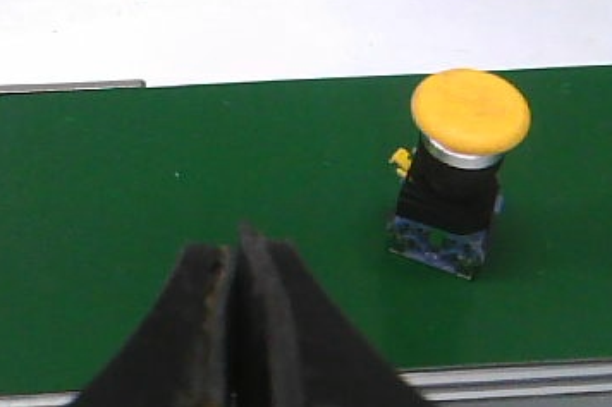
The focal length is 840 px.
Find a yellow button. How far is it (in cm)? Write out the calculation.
Location: (468, 109)
Edges: (413, 112), (528, 112)
Size in pixels = 528 - 413 = 115 px
Actual size ≈ 3.8 cm
Distance = focal length · actual size / size in pixels = 840 · 3.8 / 115 = 27.8 cm
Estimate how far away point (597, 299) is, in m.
0.310
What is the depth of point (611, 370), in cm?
29.7
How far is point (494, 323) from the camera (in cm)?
30.3
